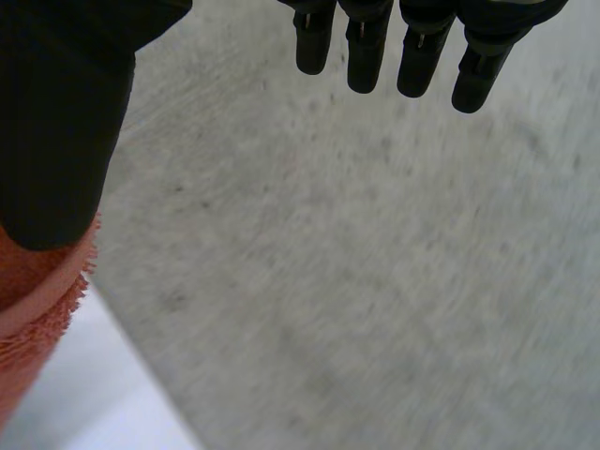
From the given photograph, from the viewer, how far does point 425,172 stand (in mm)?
471

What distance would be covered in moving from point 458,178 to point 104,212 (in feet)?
1.48

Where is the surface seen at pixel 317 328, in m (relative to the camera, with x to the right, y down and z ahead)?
(0.025, 0.129, 0.448)

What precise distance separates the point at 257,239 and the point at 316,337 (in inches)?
5.49

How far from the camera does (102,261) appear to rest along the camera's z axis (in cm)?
45.3

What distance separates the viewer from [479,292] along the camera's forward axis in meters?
0.46

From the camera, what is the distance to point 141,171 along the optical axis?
1.527 ft

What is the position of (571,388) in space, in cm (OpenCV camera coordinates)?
(33.6, 20.4, 44.8)

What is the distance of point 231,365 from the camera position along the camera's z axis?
442mm

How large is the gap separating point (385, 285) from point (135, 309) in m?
0.31

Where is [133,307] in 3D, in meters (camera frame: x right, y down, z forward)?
(-0.198, 0.104, 0.447)

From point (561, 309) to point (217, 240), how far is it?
437 mm

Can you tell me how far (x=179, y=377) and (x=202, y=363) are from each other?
32 millimetres

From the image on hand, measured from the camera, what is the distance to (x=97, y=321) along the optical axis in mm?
422

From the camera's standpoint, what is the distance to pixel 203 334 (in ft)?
1.46

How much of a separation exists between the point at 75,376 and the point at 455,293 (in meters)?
0.42

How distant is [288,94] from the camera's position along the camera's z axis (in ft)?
1.57

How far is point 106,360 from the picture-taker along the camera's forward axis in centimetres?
38.9
